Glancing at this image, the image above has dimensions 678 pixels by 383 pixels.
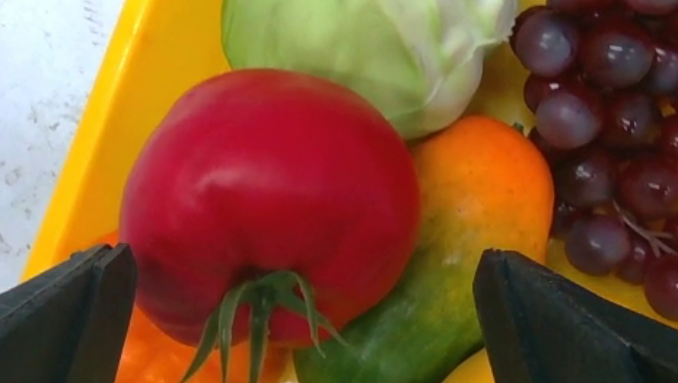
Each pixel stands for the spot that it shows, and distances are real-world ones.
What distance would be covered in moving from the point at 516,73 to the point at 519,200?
71mm

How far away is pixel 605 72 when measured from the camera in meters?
0.192

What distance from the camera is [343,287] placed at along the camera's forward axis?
158 mm

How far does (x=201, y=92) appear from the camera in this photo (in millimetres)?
160

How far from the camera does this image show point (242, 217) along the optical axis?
5.71 inches

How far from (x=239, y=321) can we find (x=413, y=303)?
56 mm

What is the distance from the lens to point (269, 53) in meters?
0.189

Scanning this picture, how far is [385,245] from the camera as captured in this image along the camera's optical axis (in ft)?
0.513

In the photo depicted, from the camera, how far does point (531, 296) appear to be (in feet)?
0.387

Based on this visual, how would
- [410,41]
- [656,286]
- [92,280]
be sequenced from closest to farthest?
[92,280], [410,41], [656,286]

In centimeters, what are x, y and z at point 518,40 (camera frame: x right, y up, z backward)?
(5.8, 4.9, -20.7)

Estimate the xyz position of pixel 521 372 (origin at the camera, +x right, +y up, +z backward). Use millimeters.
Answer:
(35, -34, -122)

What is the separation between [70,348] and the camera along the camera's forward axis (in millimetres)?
111

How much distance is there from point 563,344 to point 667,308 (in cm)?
11.9

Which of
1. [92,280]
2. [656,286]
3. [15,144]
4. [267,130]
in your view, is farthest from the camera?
[15,144]

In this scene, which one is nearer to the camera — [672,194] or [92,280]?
[92,280]

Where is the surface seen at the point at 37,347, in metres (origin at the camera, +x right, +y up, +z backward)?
(-0.048, -0.025, -0.098)

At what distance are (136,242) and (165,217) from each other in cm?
1.4

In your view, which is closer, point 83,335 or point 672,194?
point 83,335

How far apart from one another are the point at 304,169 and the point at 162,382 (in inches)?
4.09

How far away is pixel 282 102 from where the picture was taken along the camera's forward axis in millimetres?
152

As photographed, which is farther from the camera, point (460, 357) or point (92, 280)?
point (460, 357)

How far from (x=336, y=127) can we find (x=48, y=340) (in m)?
0.079
